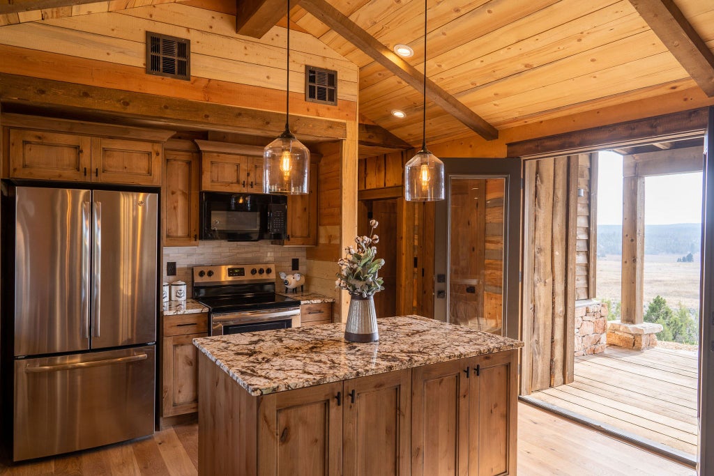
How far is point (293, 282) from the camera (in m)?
4.602
